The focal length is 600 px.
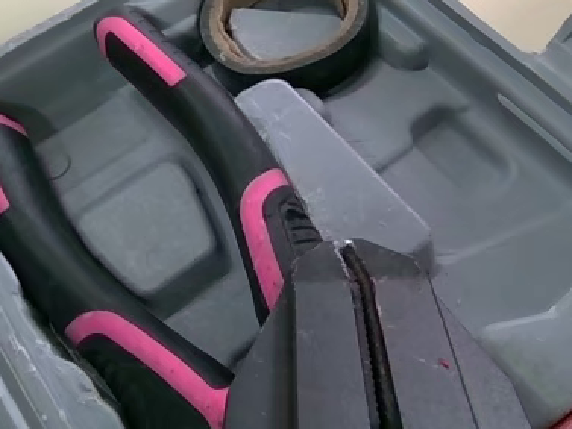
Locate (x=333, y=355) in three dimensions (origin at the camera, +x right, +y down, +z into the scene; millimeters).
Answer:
(5, 15, 64)

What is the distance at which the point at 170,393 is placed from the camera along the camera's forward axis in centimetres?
10.0

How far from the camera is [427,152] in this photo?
0.128 m

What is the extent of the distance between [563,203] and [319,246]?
0.059 m

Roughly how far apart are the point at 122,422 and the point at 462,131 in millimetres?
90

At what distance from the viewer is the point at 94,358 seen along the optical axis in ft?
0.353

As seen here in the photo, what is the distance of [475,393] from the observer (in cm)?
6.2

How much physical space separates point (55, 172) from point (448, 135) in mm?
88

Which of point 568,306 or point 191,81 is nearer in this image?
point 568,306

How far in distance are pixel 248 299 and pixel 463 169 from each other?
53mm

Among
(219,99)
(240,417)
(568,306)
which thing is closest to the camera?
(240,417)

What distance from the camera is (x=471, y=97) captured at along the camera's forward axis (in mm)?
133

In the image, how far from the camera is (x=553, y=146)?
122 millimetres

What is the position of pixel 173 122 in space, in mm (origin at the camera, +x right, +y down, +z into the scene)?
(-24, -20, 130)

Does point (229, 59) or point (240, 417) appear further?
point (229, 59)

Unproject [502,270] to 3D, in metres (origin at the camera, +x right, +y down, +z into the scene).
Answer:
(0.042, 0.011, 0.114)

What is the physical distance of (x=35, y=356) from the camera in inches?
4.16

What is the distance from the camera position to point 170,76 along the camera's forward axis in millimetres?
127

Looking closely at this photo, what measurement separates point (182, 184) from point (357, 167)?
3.8 centimetres

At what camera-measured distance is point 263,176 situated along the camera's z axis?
0.115m

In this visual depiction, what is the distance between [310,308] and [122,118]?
0.086 m

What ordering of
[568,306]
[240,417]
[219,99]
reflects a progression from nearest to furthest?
1. [240,417]
2. [568,306]
3. [219,99]
